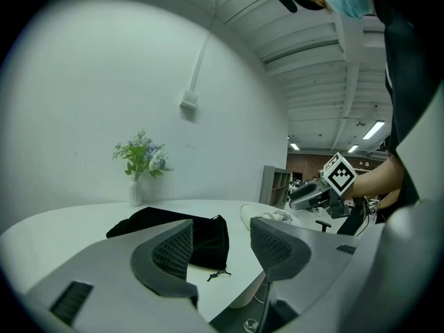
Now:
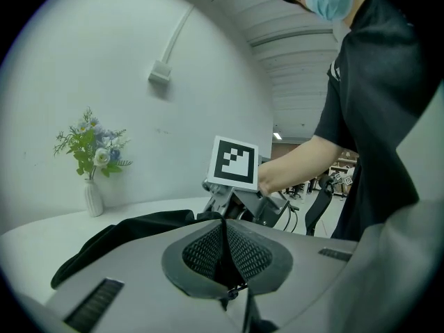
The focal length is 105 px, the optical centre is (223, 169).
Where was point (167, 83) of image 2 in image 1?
[194, 109]
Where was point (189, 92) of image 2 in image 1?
[211, 114]
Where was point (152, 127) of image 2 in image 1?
[184, 143]
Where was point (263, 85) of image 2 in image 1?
[277, 100]
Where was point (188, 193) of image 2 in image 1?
[208, 196]
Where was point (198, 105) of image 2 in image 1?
[219, 125]
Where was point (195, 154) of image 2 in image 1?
[216, 165]
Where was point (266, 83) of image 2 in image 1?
[279, 97]
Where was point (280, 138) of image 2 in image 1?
[298, 149]
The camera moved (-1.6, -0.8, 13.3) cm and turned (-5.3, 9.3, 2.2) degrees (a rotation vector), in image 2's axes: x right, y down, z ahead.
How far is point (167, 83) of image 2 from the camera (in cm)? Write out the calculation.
Same point in image 1: (194, 109)
Lens distortion: too large to triangulate
Estimated depth ≈ 39.1 cm
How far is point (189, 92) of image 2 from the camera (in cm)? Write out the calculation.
Same point in image 1: (211, 114)
Lens distortion: too large to triangulate
Estimated depth ≈ 49.5 cm
